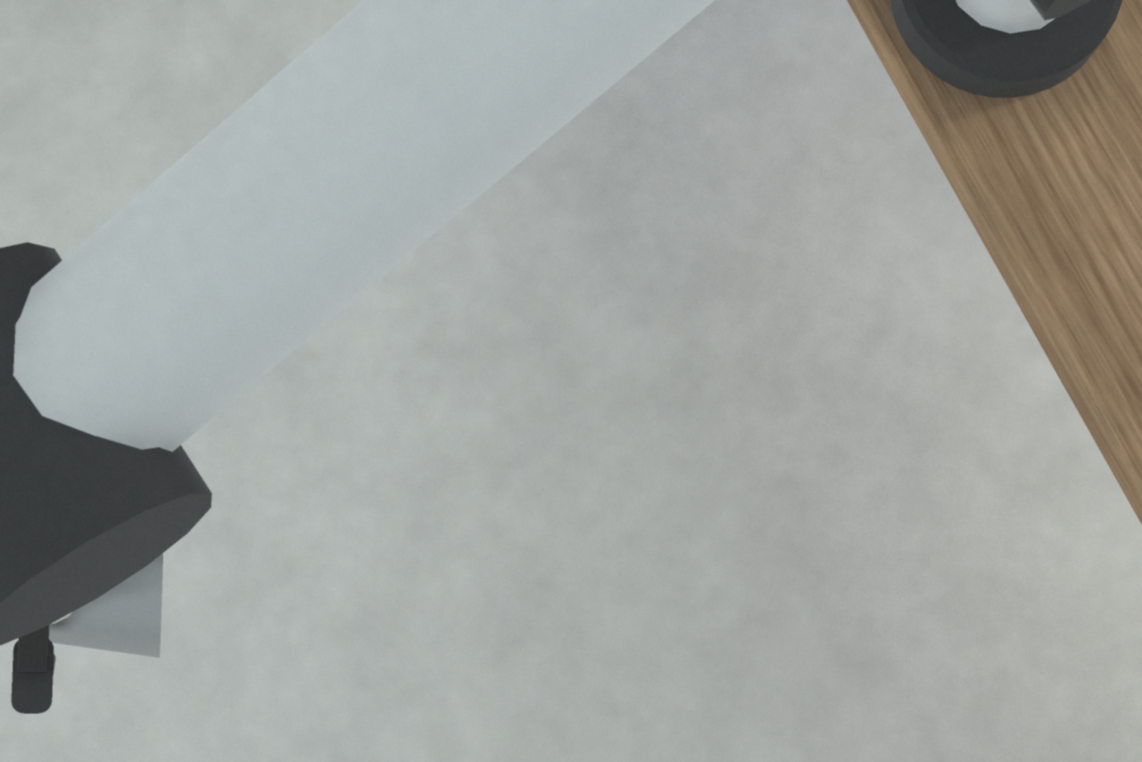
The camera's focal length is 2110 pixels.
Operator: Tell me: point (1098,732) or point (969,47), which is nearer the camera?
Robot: point (969,47)
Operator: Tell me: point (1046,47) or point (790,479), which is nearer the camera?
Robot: point (1046,47)
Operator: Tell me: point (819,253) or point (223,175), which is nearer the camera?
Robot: point (223,175)
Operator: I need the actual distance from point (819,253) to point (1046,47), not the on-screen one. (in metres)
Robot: 0.76 m
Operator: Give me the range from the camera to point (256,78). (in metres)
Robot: 1.80 m
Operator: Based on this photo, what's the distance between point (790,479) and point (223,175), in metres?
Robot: 1.19 m
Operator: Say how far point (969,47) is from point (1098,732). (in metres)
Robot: 0.85 m
